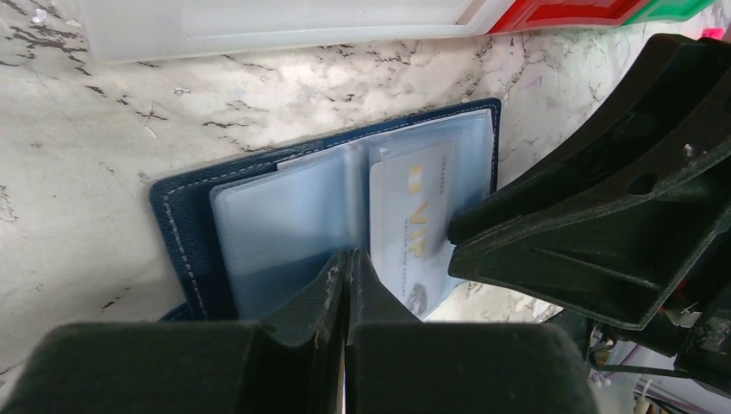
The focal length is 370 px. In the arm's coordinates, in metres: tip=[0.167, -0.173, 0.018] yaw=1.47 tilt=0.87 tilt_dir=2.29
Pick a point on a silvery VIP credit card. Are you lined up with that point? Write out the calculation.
Silvery VIP credit card: pixel (409, 177)
Spot straight below the gripper: (336, 251)
Offset right in the picture ≈ 0.032 m
Offset up in the picture ≈ 0.028 m
Picture right, in the arm's axes = (cos(yaw), sin(yaw)) = (cos(1.47), sin(1.47)) = (0.101, 0.995)
Picture up, in the arm's axes = (-sin(yaw), cos(yaw)) = (-0.995, 0.101)
Move = offset right * picture right + offset up * picture up = 0.032 * (0.101, 0.995) + 0.028 * (-0.995, 0.101) = (-0.025, 0.035) m
New position = tip + move = (0.167, -0.173) + (-0.025, 0.035) = (0.142, -0.138) m
Distance to move = sqrt((-0.025)^2 + 0.035^2) = 0.043 m
Lined up (within 0.02 m)? 0.043 >= 0.02, so no
